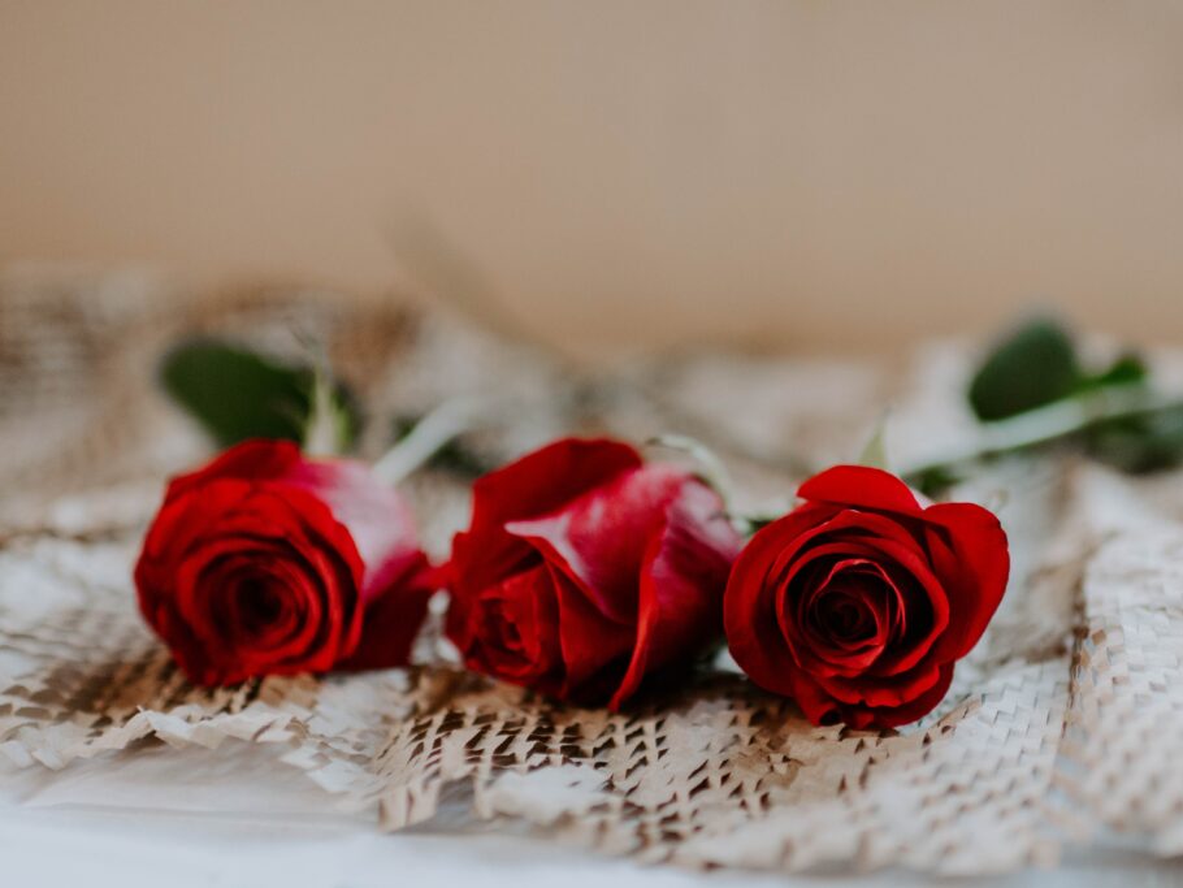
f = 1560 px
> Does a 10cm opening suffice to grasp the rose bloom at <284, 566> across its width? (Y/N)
Y
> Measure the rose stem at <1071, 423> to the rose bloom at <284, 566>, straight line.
23.6cm
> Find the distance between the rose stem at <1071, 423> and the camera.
44.0cm
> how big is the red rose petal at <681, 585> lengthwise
4.4cm
